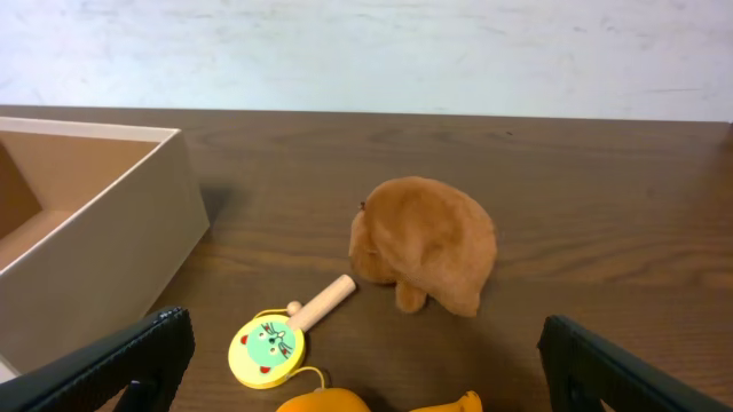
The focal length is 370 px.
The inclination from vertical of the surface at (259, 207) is 90°.
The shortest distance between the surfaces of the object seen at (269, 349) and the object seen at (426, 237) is 0.3 in.
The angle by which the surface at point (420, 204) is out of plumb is 59°.
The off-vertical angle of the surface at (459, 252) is 29°.
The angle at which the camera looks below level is 36°.
